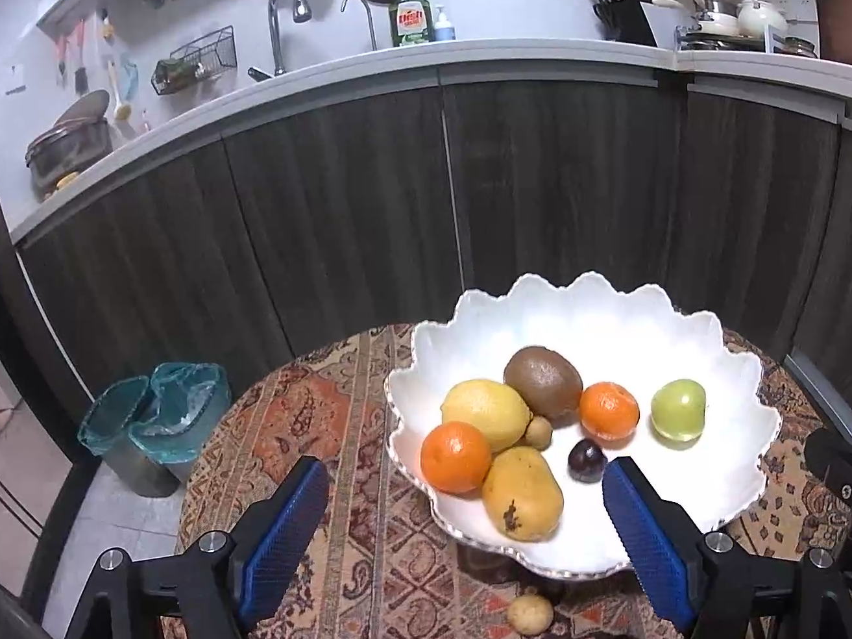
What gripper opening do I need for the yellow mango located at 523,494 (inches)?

~1.8 inches.

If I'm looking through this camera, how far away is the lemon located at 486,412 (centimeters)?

~27.0 centimeters.

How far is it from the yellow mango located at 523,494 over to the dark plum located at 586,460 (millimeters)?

~61 millimeters.

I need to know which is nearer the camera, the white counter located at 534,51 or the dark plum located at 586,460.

The dark plum.

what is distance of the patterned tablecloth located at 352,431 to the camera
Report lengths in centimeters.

~33.6 centimeters.

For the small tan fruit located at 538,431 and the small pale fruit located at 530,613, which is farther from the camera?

The small tan fruit.

